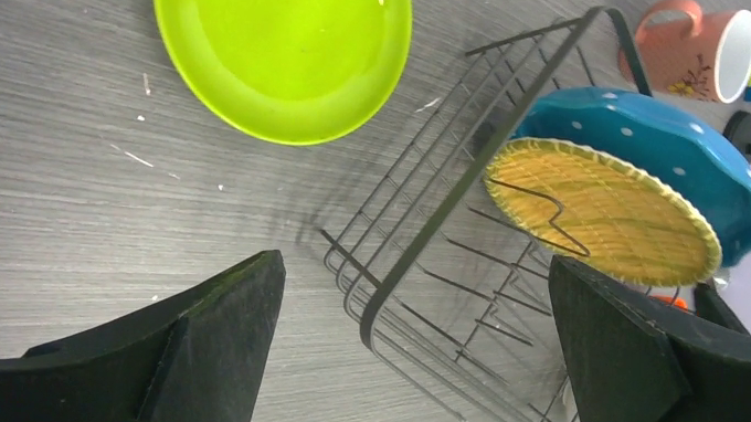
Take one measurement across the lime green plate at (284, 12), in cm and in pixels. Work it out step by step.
Actual span ≈ 14.7 cm
Edges: (162, 39), (410, 39)
Apparent span = 410 − 162 = 248 px
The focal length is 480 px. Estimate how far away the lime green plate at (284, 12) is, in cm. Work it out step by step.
Depth = focal length × actual span / apparent span = 480 × 14.7 / 248 = 28.5 cm
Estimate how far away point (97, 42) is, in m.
0.229
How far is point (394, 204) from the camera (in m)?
0.363
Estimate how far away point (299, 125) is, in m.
0.287
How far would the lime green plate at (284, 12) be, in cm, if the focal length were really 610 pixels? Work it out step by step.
Depth = focal length × actual span / apparent span = 610 × 14.7 / 248 = 36.2 cm
